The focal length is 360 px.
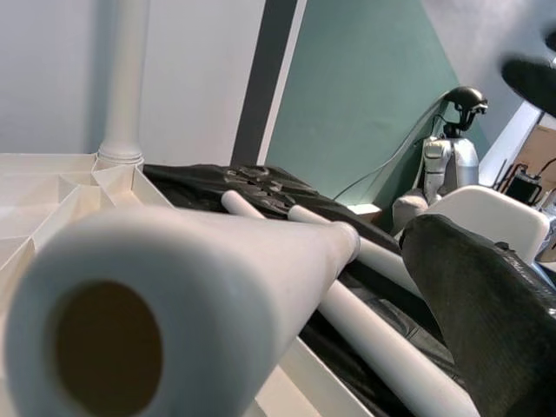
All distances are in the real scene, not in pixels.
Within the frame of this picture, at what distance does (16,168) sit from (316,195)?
1.237 feet

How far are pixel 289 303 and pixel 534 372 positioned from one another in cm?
4.5

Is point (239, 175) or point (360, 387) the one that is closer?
point (360, 387)

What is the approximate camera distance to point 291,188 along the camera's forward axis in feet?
1.769

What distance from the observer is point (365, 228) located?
0.474 m

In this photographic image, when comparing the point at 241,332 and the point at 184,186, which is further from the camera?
the point at 184,186

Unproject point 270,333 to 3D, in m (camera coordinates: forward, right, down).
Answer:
(0.063, -0.001, 0.022)

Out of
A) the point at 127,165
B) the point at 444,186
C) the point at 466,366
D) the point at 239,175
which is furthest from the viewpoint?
the point at 444,186

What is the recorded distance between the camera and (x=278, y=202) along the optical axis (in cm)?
46.0

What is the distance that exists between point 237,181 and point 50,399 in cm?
46.0

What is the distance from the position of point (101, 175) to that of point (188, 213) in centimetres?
31.0

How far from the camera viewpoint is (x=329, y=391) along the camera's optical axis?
0.208m

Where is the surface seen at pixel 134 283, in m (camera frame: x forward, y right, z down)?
(0.043, -0.018, 0.009)

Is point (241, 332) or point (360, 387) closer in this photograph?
point (241, 332)

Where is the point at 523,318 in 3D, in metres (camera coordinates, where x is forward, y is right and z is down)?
(0.060, 0.043, 0.018)

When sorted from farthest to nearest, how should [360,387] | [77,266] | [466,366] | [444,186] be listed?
[444,186], [360,387], [466,366], [77,266]

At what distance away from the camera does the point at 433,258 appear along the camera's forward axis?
8.6 centimetres

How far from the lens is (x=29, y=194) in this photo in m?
0.321

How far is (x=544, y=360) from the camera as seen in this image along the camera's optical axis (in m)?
0.056

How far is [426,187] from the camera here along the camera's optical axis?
1.243 meters

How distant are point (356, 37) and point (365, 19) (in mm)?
46

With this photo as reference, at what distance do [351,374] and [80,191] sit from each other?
0.897ft

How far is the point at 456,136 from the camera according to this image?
1224 mm
